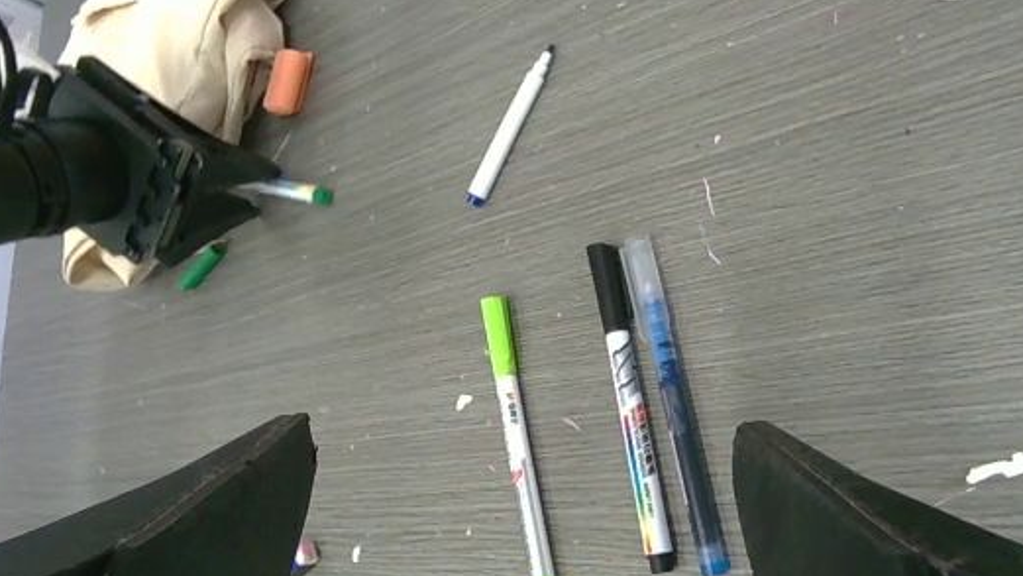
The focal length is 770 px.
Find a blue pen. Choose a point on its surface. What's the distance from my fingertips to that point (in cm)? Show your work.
Where the fingertips would meet: pixel (520, 435), depth ≈ 14.9 cm
Blue pen: pixel (676, 433), depth ≈ 30.6 cm
Ahead = object depth − fingertip depth = 30.6 − 14.9 = 15.7 cm
Right of the fingertips ≈ 6.0 cm
Down from the fingertips ≈ 1.8 cm
Distance = √(ahead² + right² + down²) = √(15.7² + 6.0² + 1.8²) = 16.9 cm
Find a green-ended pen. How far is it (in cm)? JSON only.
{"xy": [521, 449], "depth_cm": 34.9}
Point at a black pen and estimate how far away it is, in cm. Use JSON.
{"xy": [629, 433], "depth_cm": 31.6}
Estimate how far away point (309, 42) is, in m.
0.507
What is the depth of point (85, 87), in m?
0.400
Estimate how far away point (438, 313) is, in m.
0.403
